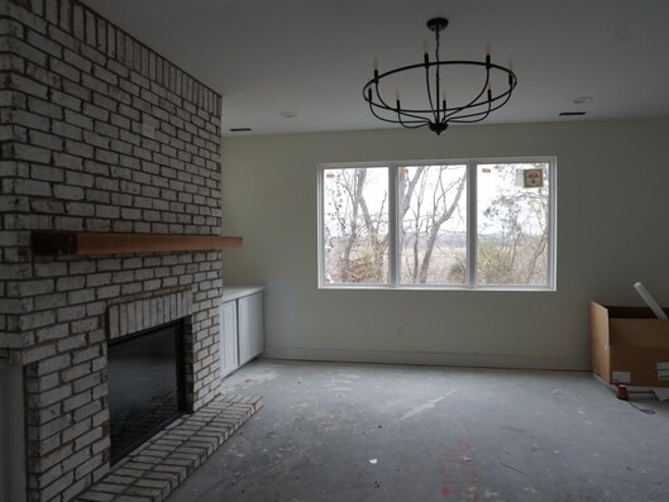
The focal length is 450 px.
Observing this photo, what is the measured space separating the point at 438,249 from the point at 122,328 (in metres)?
3.16

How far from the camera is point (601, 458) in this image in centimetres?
266

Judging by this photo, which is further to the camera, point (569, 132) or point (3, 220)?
point (569, 132)

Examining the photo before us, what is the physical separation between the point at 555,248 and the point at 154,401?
3.78 m

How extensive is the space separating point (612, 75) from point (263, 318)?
385cm

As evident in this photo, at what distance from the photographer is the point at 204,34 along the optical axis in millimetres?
2631

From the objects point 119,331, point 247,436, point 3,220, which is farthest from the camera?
point 247,436

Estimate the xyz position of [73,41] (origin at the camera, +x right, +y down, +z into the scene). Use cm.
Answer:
(-126, -101, 226)

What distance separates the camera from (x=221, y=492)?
7.93ft

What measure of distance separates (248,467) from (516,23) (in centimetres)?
291

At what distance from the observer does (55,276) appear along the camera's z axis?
2119 millimetres

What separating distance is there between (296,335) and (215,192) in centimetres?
200

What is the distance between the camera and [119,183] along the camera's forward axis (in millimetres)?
2580

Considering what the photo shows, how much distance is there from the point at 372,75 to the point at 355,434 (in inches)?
98.3

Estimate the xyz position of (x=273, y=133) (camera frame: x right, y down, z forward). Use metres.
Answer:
(-0.64, -1.25, 4.89)

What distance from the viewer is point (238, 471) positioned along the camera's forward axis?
2.63 meters

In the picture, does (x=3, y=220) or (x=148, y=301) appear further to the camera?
(x=148, y=301)

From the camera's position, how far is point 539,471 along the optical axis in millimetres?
2538

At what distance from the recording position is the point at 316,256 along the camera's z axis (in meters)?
4.89

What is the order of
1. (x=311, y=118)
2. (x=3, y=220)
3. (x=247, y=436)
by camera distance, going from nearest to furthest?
(x=3, y=220), (x=247, y=436), (x=311, y=118)

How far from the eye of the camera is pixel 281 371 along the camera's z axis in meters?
4.56

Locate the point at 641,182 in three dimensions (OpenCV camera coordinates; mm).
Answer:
(2947, -654, 4228)

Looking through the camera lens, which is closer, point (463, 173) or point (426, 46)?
point (426, 46)
